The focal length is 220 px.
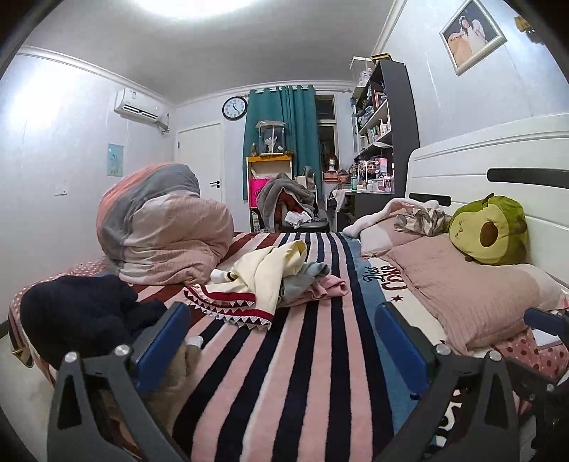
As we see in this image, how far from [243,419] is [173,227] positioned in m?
0.677

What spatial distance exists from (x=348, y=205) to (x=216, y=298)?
1.653 m

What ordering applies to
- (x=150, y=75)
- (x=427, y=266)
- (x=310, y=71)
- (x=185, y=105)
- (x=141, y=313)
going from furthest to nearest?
(x=185, y=105) → (x=310, y=71) → (x=150, y=75) → (x=427, y=266) → (x=141, y=313)

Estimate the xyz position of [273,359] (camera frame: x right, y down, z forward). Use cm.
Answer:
(-1.6, 21.7, 35.5)

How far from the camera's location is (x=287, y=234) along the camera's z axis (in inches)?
58.31

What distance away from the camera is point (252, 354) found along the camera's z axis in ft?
1.214

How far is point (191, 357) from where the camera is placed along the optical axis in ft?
1.052

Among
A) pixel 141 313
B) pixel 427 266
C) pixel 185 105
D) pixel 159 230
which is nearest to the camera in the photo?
pixel 141 313

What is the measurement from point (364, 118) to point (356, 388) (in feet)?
8.572

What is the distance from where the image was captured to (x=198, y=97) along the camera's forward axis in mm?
2894

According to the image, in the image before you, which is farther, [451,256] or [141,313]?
[451,256]

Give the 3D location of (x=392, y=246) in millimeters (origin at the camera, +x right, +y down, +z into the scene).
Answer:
(488, 28, 886)

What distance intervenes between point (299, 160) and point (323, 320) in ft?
9.053

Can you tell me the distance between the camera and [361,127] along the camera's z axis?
7.645 feet

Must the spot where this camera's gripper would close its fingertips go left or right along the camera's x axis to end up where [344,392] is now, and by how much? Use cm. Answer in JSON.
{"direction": "right", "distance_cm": 9.5}

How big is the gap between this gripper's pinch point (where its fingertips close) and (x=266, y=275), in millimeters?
394

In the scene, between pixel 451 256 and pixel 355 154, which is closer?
pixel 451 256

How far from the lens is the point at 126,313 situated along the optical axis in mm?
249

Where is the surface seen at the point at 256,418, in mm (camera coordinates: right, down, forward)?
(-35, 245, 225)

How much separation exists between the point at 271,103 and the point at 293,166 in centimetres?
105.6

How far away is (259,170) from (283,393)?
2.965 m

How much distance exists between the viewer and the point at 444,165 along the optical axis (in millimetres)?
910

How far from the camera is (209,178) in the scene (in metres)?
3.197

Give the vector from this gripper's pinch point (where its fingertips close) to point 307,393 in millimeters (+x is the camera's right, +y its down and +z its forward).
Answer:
(38, 199, 140)

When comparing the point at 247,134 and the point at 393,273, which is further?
the point at 247,134

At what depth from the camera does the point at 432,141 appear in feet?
3.831

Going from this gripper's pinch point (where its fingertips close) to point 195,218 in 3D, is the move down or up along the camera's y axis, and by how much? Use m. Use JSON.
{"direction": "up", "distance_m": 0.116}
